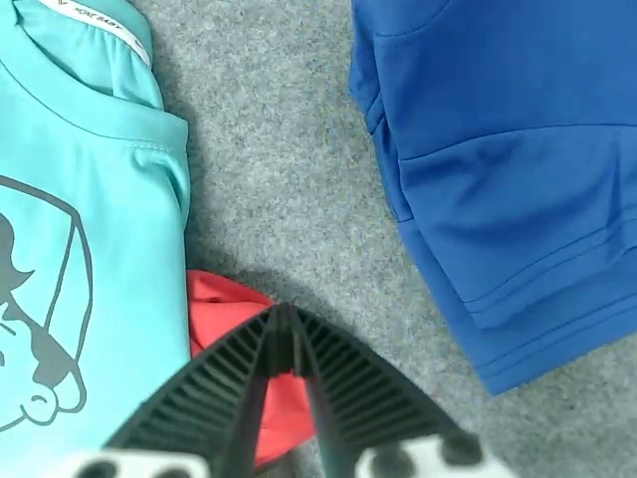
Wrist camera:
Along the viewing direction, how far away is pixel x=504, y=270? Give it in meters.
I'd estimate 0.219 m.
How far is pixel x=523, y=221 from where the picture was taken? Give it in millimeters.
The depth is 214 mm.
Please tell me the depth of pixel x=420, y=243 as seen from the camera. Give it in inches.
9.0 in.
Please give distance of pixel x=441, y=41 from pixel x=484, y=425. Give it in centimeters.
Straight line: 19.5 cm.
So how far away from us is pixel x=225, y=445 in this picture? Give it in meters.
Around 0.079 m.
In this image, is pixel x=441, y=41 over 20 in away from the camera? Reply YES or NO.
NO
